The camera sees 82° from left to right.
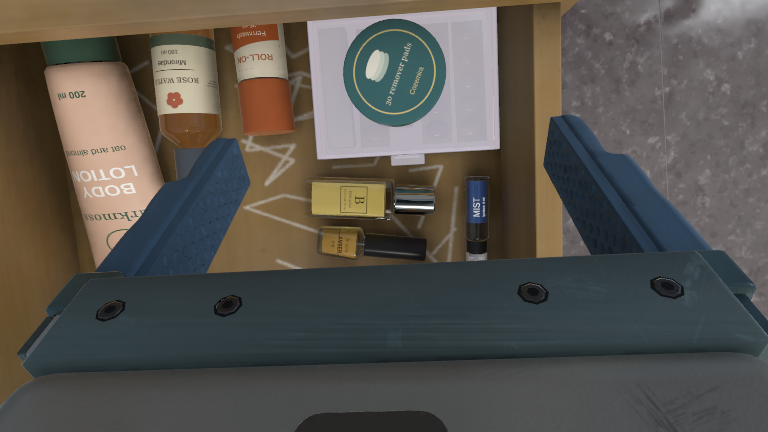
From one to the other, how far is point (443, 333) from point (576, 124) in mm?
106

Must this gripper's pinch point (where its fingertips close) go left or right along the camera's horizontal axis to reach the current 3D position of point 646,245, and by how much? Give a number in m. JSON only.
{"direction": "right", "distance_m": 0.055}

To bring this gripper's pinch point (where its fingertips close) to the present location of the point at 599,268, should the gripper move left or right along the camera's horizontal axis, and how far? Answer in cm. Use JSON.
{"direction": "right", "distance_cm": 3.3}

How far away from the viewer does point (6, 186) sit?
0.298 m

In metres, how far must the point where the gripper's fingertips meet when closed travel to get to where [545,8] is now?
0.139

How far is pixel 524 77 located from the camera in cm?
25.6

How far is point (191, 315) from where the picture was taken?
0.240ft

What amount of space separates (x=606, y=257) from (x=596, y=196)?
0.047m

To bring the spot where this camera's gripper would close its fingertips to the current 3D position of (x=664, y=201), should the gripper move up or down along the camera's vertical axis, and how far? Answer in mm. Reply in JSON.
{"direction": "down", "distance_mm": 20}

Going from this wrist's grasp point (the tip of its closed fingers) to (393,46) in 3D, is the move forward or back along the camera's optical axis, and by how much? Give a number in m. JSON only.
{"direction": "forward", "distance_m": 0.116}

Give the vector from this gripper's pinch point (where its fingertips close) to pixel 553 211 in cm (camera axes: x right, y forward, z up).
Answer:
(9.2, 8.4, -2.1)

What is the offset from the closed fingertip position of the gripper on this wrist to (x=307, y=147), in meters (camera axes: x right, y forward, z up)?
(-0.062, 0.177, 0.029)

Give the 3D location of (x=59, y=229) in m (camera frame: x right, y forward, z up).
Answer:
(-0.252, 0.341, -0.010)

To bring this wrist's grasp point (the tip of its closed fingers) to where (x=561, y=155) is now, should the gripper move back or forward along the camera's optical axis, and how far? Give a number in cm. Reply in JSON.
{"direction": "back", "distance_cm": 2.1}

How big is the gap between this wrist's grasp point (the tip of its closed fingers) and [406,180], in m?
0.177

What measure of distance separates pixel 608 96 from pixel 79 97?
941 millimetres

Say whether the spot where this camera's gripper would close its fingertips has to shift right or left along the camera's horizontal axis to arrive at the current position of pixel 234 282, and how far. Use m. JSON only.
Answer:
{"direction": "left", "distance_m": 0.030}

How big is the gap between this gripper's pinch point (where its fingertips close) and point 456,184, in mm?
182

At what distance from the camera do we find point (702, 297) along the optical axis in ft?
0.220

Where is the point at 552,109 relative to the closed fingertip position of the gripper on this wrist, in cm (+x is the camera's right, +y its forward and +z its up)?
(8.9, 7.7, 3.4)
